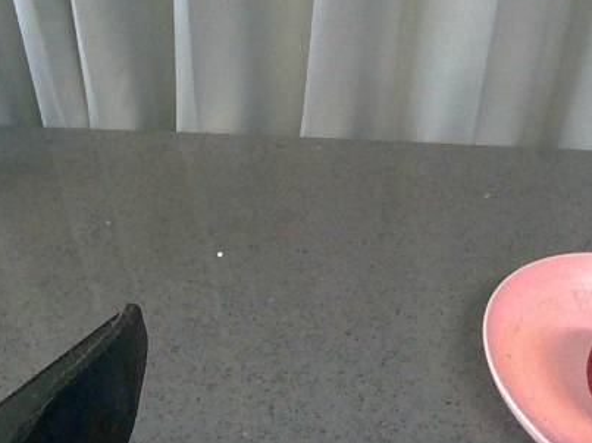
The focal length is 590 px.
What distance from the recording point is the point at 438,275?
497mm

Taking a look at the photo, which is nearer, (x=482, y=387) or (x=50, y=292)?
(x=482, y=387)

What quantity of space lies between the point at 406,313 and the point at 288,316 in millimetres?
92

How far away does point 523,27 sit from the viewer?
0.629m

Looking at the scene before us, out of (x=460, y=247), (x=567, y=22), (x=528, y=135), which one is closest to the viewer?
(x=460, y=247)

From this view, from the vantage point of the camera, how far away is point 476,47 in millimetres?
637

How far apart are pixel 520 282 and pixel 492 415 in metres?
0.121

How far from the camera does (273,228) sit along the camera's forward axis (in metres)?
0.565

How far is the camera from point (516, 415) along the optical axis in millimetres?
350

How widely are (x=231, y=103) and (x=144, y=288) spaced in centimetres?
30.8

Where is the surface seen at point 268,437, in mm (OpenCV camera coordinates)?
(-17, 134, 368)

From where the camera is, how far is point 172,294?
486 mm

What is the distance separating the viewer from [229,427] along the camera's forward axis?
374mm

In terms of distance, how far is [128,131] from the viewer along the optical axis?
763mm

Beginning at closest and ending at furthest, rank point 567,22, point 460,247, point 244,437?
point 244,437 < point 460,247 < point 567,22

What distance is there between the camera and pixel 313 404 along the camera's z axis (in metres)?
0.389

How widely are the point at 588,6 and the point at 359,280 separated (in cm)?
41.6

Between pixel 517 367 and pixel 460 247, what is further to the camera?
pixel 460 247

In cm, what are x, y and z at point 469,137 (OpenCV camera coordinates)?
(21.4, -10.4, 71.1)

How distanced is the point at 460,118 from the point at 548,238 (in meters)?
0.213

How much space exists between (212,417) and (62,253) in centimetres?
24.1

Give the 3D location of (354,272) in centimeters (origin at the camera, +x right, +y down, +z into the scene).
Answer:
(5.1, 4.3, 50.4)

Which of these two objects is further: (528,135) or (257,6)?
(528,135)
